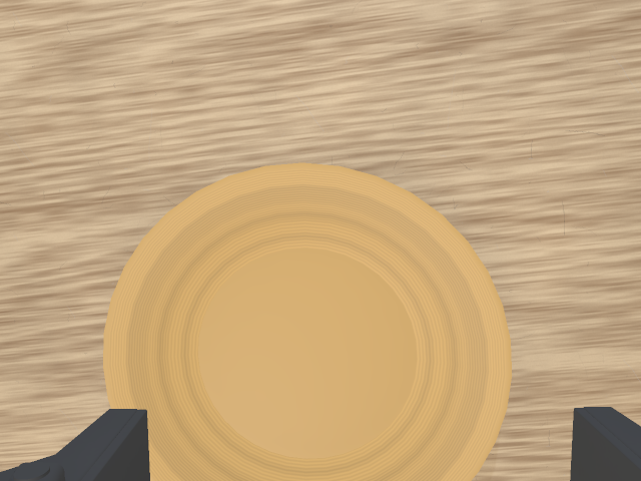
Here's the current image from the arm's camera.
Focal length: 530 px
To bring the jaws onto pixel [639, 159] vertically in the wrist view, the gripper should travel 6.3 cm up.
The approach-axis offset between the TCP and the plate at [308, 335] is 20.1 cm.
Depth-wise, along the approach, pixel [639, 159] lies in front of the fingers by 19.3 cm.
